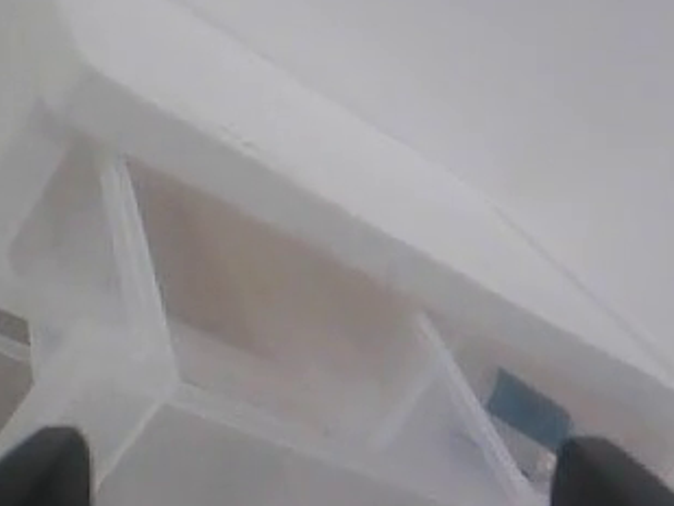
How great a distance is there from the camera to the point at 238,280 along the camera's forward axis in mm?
375

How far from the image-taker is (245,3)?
1.727ft

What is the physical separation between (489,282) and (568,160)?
223 mm

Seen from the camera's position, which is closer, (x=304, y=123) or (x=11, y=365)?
(x=11, y=365)

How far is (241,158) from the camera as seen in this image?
338 millimetres

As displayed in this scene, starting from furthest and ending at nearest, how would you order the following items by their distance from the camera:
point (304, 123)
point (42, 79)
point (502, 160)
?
point (502, 160)
point (304, 123)
point (42, 79)

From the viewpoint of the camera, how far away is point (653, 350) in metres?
0.52

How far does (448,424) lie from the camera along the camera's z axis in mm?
404

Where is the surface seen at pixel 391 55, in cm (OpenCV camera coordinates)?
(2.8, -10.2, 55.5)

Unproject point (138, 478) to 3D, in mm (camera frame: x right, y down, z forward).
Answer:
(-47, 54, 255)

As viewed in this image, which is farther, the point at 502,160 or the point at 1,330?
the point at 502,160

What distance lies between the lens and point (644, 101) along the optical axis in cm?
60.3

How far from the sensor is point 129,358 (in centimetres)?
24.2

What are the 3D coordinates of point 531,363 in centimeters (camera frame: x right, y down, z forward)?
(7.7, 4.3, 42.3)

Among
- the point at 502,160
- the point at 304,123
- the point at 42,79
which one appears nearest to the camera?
the point at 42,79

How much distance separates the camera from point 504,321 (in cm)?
40.4

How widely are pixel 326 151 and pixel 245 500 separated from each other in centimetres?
18.8

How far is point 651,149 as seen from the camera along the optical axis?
2.038ft

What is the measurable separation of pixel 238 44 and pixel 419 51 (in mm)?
95

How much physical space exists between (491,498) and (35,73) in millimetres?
186

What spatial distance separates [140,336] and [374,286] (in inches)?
5.69

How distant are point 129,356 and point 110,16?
7.24 inches

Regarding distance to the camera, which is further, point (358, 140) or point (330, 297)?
point (358, 140)
